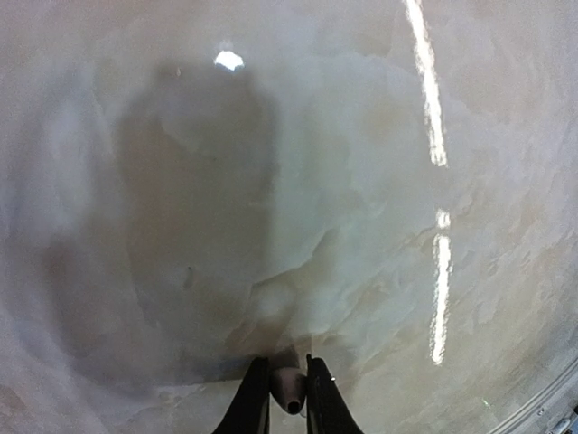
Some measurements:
How far off is point (293,277) from whoever took this picture? 86 millimeters
In this picture, how far from the camera is point (502,64)? 80 millimeters
I need to know which is nearer the camera, point (416,195) or point (409,419). point (416,195)
What's the camera depth reading for point (263,421)? 68 millimeters
How far into the scene is point (302,388), counting from the camera? 86 millimeters
Find the depth of point (352,97). 73 millimeters
